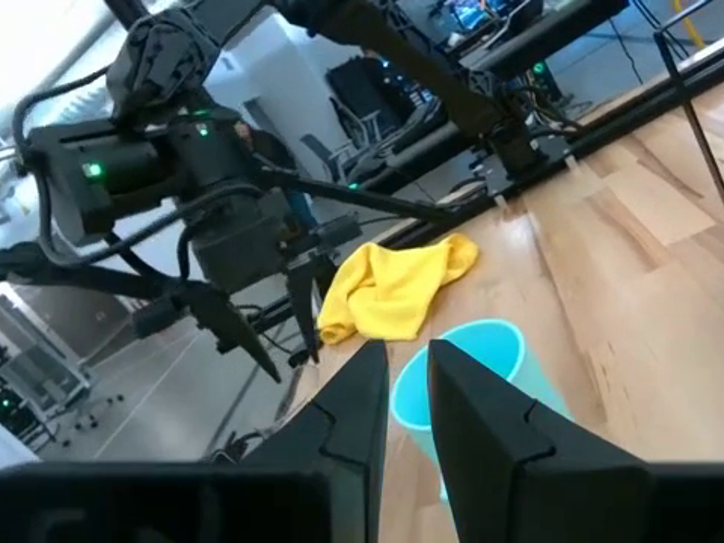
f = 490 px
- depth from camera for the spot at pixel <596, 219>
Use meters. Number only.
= 0.52
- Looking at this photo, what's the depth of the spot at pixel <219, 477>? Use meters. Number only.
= 0.04
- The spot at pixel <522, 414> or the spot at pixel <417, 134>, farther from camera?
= spot at pixel <417, 134>
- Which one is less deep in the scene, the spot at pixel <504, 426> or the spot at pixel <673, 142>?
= spot at pixel <504, 426>
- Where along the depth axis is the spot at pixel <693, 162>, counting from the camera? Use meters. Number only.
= 0.50
